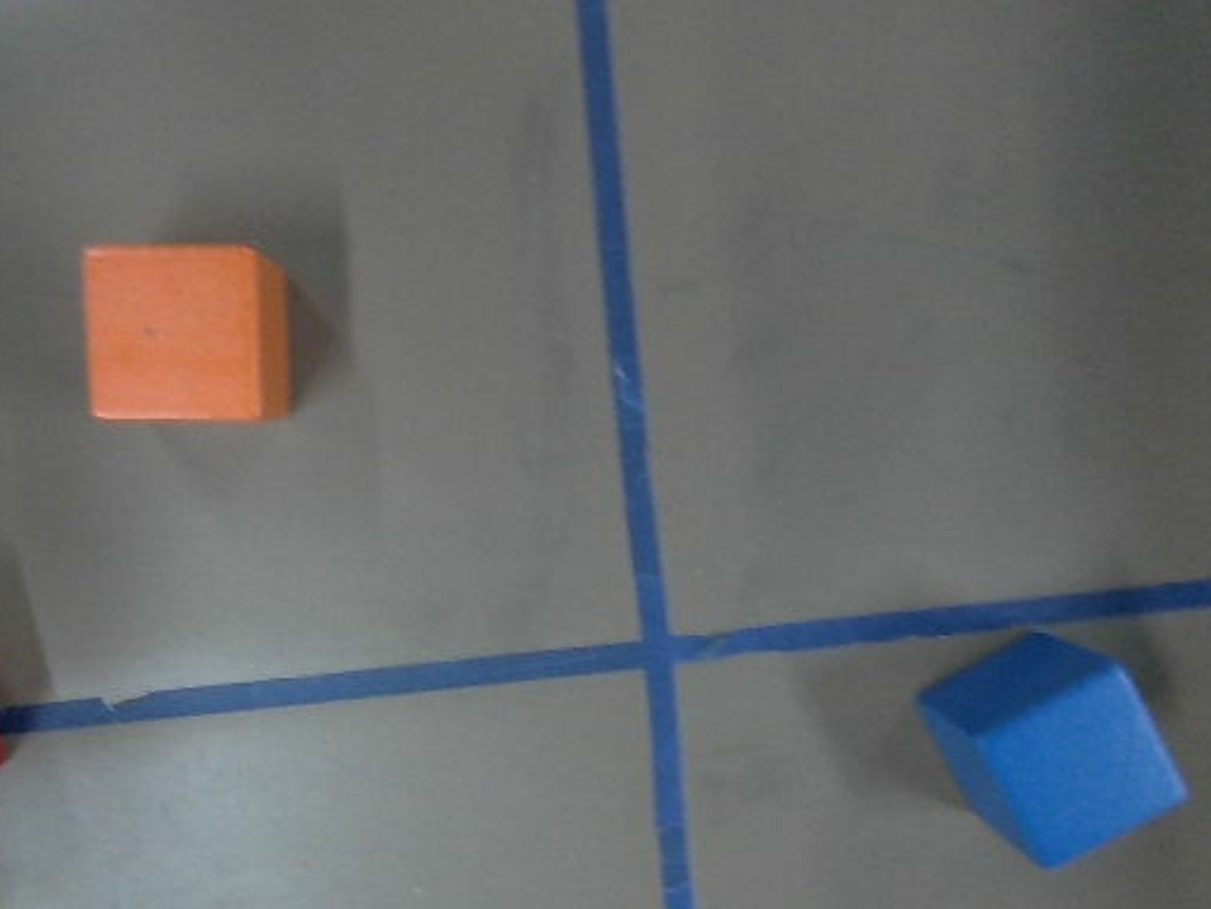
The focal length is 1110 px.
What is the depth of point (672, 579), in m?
0.374
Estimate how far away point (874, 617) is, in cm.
37.5
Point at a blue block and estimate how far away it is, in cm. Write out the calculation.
Location: (1045, 736)
Endpoints: (1003, 651), (1102, 843)
Size in the image = sqrt((1102 - 1003)^2 + (843 - 651)^2) = 216 px
Physical size ≈ 6.7 cm
Distance = focal length * physical size / size in the image = 1110 * 6.7 / 216 = 34.4 cm
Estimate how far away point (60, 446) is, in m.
0.368
